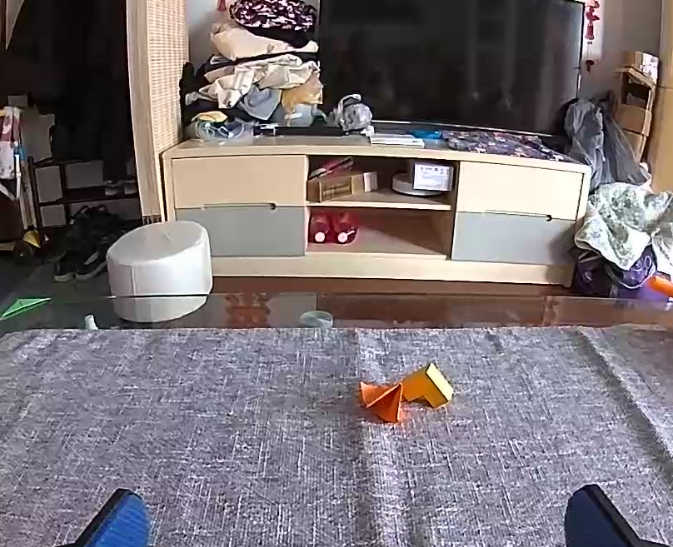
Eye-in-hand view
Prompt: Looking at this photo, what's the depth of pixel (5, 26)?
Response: 185.2 cm

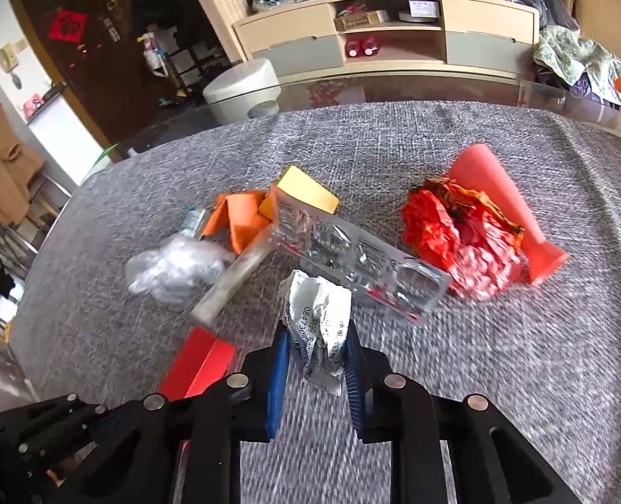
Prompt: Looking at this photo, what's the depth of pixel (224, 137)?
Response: 30.2 cm

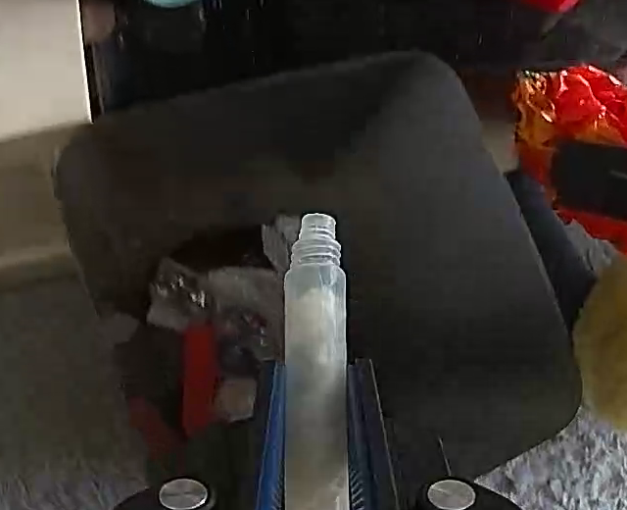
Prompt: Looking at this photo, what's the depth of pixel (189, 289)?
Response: 42.1 cm

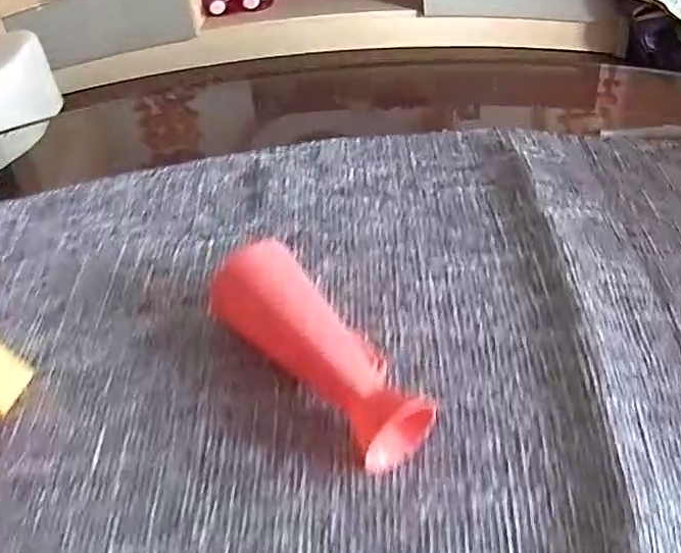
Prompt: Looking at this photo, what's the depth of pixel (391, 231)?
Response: 28.3 cm

